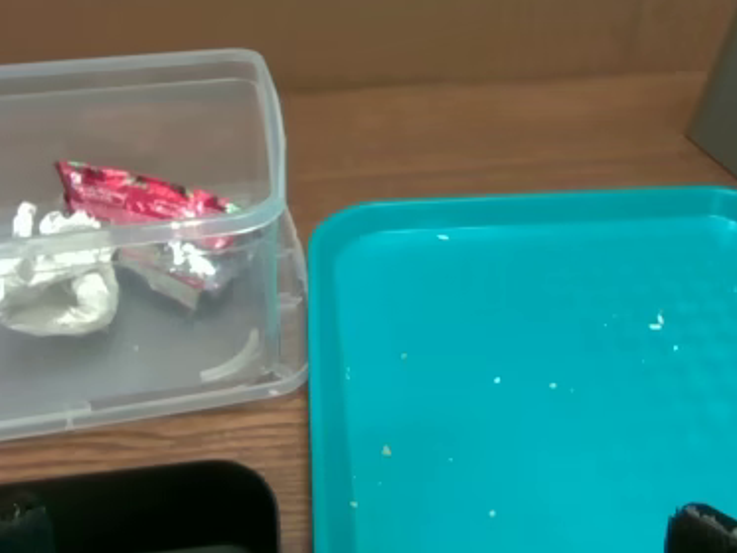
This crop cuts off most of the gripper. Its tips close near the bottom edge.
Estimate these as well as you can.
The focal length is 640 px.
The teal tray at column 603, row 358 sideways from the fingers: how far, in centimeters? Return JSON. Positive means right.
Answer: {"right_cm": 12.1}
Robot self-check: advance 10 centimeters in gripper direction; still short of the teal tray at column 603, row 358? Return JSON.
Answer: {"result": true}
